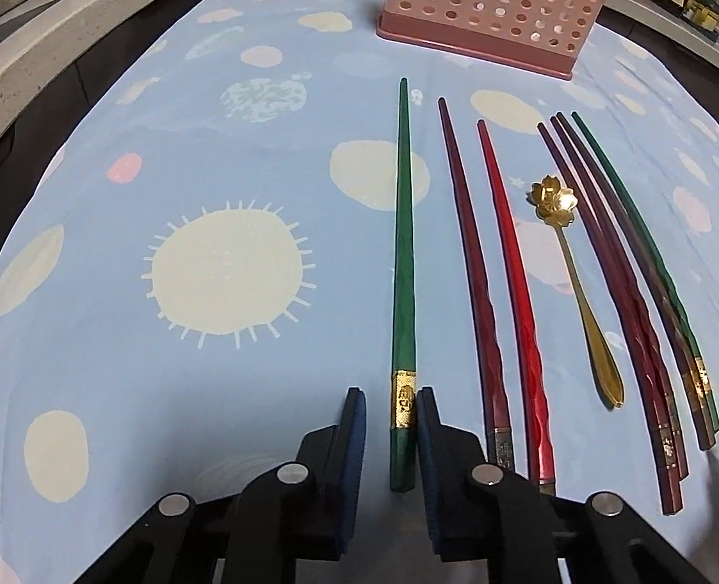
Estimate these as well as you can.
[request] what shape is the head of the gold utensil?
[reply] like a flower
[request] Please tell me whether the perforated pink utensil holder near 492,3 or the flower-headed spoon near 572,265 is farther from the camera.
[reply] The perforated pink utensil holder.
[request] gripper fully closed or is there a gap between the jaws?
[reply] open, there's a gap
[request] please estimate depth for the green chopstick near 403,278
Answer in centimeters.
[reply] 15.3 cm.
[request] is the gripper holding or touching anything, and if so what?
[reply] looks like a green chopstick, between the jaws
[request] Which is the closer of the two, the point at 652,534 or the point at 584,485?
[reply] The point at 652,534.
